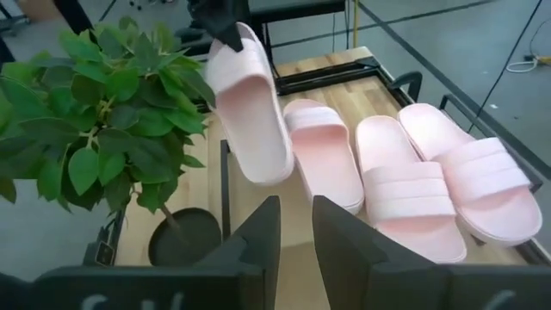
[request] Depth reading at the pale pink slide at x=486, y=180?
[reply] The camera is 34 cm from the pale pink slide at x=486, y=180.
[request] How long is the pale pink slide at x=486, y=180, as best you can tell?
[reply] close to 23 cm
